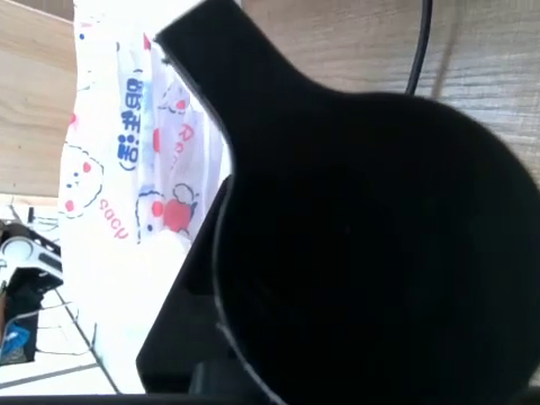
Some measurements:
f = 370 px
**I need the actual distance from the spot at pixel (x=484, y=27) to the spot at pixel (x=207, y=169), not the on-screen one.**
Roughly 260 millimeters in a straight line.

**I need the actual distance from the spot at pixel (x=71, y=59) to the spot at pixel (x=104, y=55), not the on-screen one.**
Roughly 320 millimeters in a straight line.

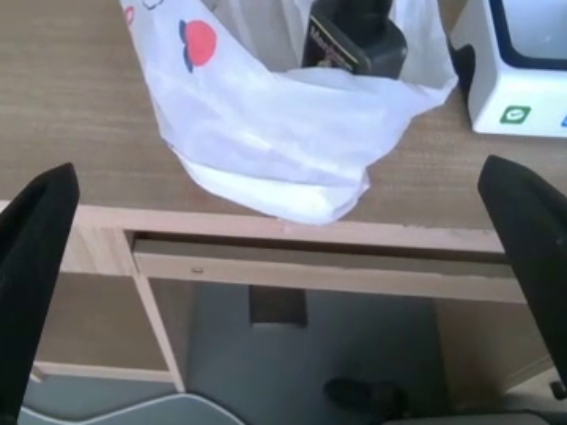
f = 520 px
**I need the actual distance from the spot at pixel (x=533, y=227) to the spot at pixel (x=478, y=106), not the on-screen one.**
Roughly 319 millimeters in a straight line.

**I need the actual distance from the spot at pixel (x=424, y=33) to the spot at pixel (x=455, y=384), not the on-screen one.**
Roughly 780 millimeters in a straight line.

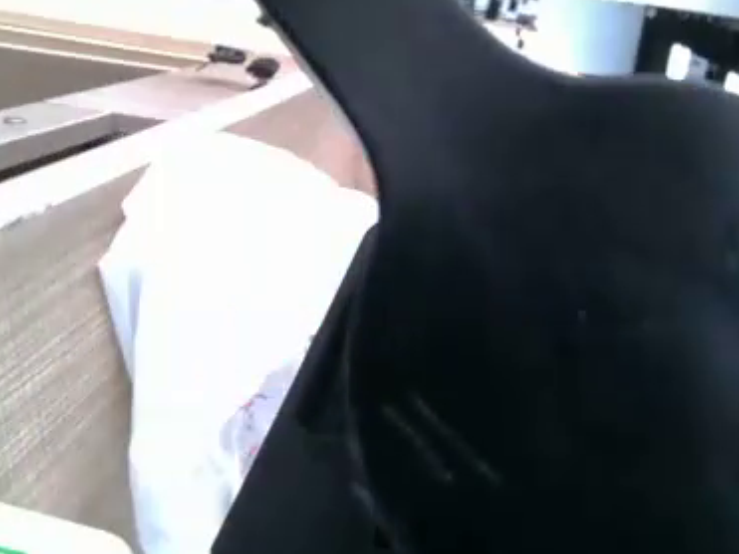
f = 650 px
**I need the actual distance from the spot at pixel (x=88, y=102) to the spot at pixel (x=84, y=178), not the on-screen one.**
Roughly 236 millimeters in a straight line.

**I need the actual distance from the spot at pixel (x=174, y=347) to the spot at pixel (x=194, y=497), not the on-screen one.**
Roughly 60 millimeters in a straight line.

